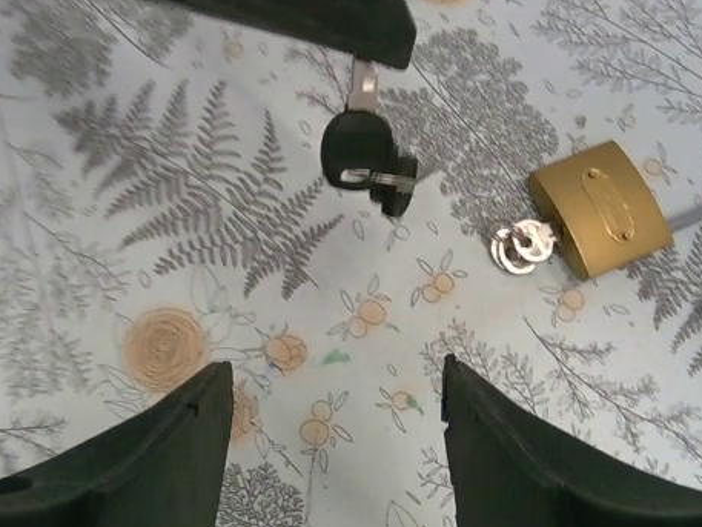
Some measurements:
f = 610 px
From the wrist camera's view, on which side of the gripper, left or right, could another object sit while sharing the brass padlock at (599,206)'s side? right
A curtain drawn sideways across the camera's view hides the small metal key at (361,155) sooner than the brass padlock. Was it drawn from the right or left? left
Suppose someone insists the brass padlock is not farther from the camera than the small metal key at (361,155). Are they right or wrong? wrong
